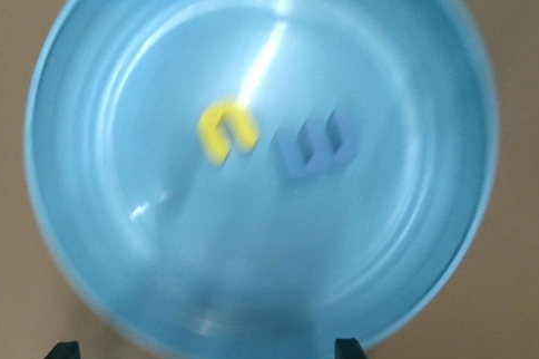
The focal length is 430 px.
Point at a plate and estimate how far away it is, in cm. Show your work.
Position in the image: (90, 87)
Opposite edges: (25, 147), (497, 147)
Size in the image = 497 - 25 = 472 px
True size ≈ 19.7 cm
Distance from the camera = focal length · true size / size in the image = 430 · 19.7 / 472 = 17.9 cm
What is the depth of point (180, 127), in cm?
20.0
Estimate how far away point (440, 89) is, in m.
0.186
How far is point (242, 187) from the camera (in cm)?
20.3
